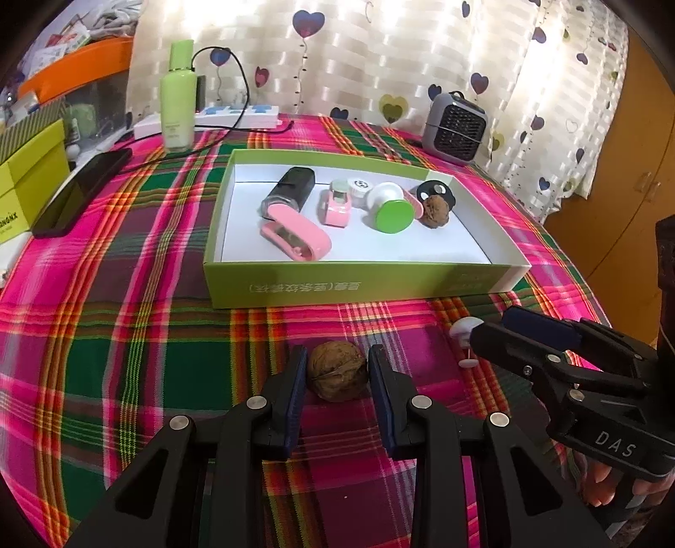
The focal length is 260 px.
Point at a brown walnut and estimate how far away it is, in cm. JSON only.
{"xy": [336, 370], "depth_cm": 10.3}
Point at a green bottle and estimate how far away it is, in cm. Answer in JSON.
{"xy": [177, 97], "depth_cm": 20.0}
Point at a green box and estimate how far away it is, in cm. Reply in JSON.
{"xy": [363, 287], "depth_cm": 14.4}
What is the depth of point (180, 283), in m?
0.138
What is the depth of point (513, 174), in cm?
72.1
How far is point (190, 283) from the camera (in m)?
0.139
